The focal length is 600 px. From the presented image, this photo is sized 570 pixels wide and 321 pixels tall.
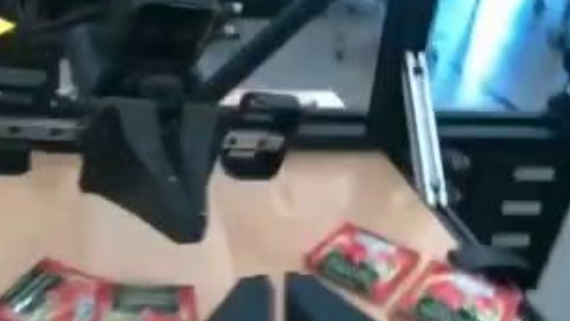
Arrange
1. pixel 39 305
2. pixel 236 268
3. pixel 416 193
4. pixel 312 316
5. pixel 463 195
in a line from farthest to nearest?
pixel 463 195 → pixel 416 193 → pixel 236 268 → pixel 39 305 → pixel 312 316

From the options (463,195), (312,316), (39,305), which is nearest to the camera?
(312,316)

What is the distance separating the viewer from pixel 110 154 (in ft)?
0.957

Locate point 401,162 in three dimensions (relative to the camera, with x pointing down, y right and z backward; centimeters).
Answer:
(0.3, 11.3, -61.2)

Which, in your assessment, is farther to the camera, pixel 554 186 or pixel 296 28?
pixel 554 186

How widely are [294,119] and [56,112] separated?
137 mm

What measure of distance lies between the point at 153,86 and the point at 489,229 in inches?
20.10

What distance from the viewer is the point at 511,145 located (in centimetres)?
66.9

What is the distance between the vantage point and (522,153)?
675 millimetres

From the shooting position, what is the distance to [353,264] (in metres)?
0.442

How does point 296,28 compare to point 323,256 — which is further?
point 296,28

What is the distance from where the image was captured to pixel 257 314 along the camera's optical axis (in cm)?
8.5

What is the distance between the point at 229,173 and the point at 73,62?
113 mm

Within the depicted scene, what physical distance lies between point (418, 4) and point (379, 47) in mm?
55

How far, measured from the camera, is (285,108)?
1.164 feet

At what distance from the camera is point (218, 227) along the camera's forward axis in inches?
18.74

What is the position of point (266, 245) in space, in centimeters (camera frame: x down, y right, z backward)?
(6.5, -1.6, -45.9)

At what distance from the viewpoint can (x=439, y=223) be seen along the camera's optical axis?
0.521 meters

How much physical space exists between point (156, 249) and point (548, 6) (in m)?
3.775

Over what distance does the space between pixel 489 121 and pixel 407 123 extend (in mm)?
160

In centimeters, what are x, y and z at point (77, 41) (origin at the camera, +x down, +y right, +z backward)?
(-6.8, -11.9, -33.4)

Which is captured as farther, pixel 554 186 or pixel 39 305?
pixel 554 186

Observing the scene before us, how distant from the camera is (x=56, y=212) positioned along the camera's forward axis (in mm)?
463
